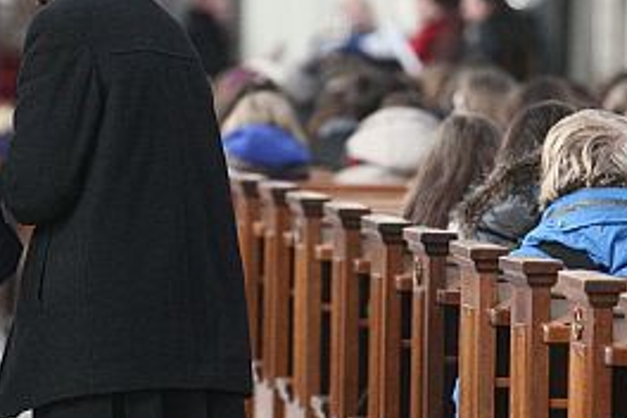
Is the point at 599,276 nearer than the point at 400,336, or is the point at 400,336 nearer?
the point at 599,276

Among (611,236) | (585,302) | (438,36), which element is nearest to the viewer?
(585,302)

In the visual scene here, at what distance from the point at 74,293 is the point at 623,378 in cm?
108

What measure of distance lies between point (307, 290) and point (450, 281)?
3.23 metres

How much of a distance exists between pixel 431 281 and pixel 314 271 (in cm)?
314

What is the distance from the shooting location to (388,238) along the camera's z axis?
16.0m

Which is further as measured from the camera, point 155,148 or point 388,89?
point 388,89

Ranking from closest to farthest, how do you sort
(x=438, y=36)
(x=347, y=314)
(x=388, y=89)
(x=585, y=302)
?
(x=585, y=302) → (x=347, y=314) → (x=388, y=89) → (x=438, y=36)

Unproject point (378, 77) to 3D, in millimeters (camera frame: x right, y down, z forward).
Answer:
(286, -577, 28479)

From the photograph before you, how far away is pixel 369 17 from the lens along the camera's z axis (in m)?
38.2

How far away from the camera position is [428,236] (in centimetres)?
1495

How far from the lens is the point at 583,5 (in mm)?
36568

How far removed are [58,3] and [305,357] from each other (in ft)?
18.7

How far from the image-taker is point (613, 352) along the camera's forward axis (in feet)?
39.8

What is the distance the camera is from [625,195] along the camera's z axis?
47.2 feet

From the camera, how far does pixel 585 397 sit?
40.3 feet

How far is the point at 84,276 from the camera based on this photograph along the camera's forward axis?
41.0 feet

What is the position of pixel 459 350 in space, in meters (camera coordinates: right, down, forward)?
(0.33, 0.32, 14.68)

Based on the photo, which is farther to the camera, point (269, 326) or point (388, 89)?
point (388, 89)

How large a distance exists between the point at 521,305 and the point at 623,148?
1215mm

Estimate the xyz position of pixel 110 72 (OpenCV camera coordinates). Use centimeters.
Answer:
(-39, -26, 1252)

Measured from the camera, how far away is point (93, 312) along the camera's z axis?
12.5 meters

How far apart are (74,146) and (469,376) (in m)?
1.81
